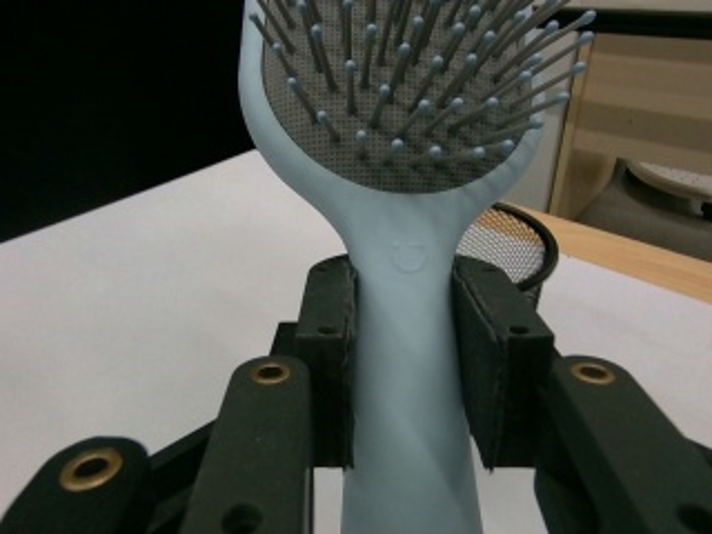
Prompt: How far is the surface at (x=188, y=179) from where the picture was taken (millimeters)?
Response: 552 millimetres.

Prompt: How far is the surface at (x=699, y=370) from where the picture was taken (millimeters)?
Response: 282 millimetres.

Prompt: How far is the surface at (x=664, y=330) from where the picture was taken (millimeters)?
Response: 312 millimetres.

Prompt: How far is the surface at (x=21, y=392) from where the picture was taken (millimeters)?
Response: 291 millimetres.

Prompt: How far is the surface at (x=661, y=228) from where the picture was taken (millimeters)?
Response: 1579 millimetres.

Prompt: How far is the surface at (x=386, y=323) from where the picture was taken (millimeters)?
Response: 84 millimetres.

